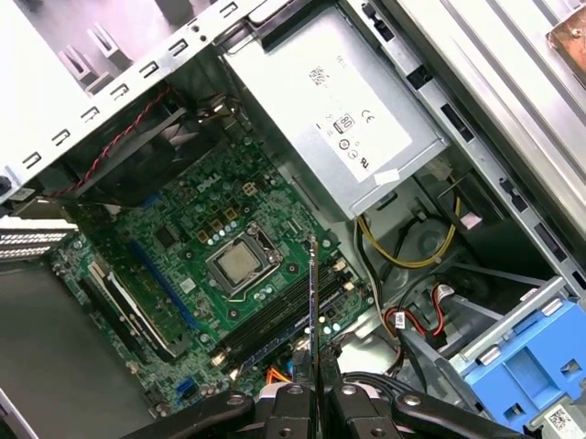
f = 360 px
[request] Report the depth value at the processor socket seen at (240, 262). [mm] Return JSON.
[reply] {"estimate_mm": 363}
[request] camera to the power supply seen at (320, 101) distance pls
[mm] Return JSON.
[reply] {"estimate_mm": 229}
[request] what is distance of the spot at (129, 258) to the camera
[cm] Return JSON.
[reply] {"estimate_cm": 34}
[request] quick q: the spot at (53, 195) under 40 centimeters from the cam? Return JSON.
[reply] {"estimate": true}
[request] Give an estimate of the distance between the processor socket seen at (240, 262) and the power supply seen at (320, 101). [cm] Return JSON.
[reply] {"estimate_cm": 19}
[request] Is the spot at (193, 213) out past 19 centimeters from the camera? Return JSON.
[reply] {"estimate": true}
